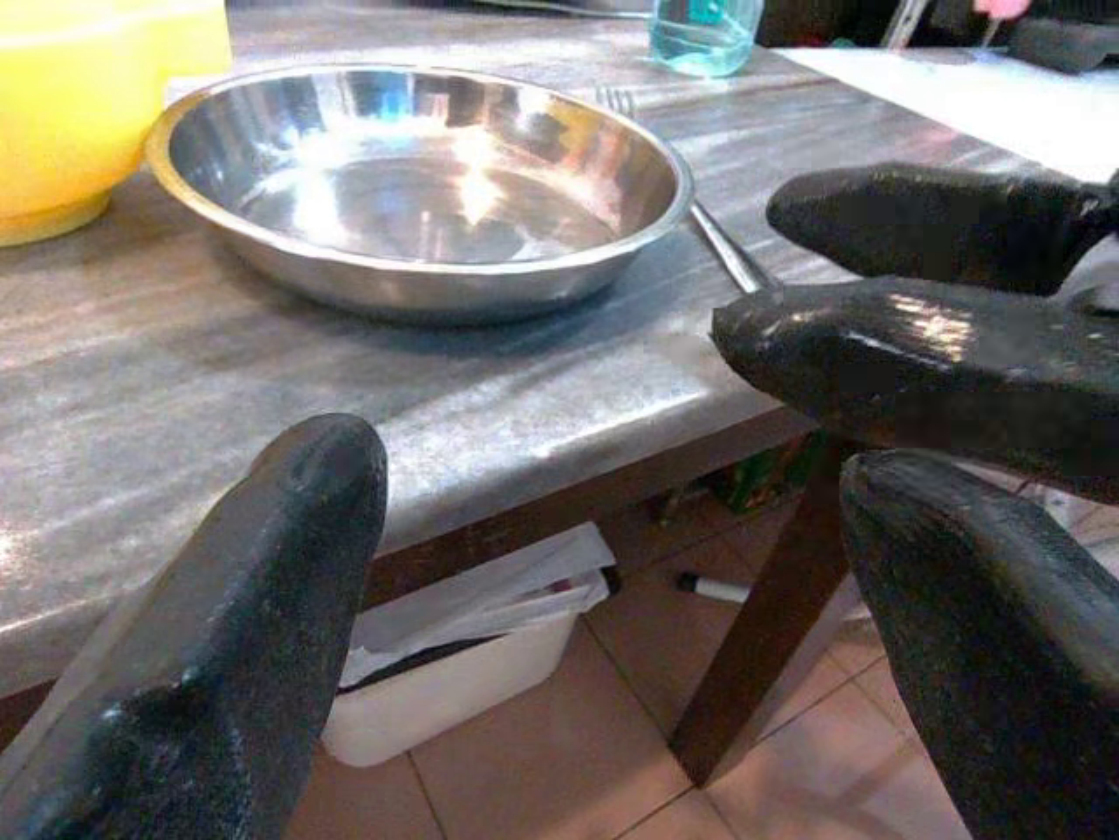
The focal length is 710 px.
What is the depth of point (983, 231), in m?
0.173
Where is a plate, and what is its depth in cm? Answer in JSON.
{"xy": [418, 184], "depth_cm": 25.9}
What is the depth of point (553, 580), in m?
0.701
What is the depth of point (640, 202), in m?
0.251
